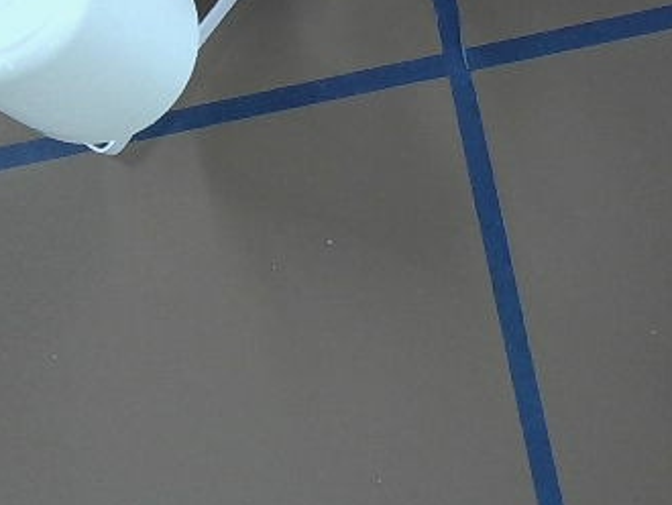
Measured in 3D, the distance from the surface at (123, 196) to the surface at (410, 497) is 17.4 cm.
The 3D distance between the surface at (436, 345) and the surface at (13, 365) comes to 18.0 cm.
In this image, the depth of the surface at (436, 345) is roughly 39.3 cm.
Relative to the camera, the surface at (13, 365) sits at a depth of 41.1 cm.
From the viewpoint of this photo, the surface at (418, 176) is 39.3 cm away.
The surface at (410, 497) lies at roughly 39.5 cm from the camera.
